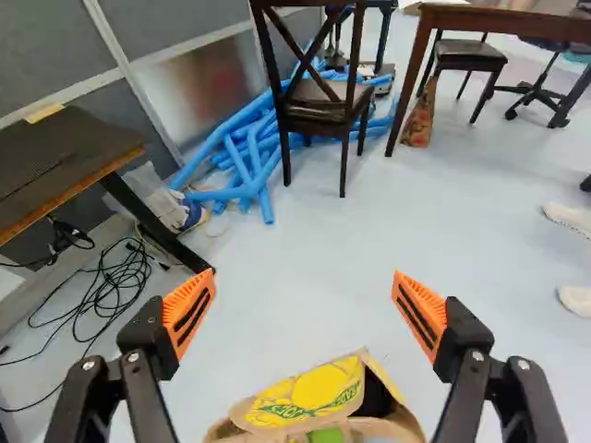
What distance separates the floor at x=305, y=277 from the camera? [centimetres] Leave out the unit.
100.7
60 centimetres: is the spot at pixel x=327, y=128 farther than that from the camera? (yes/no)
Yes
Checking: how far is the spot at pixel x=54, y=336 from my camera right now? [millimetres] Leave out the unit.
903
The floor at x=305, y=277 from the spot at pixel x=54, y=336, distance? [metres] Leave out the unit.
1.101
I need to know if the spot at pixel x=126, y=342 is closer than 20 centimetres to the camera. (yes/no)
Yes
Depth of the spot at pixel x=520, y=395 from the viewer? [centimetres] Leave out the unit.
8.8
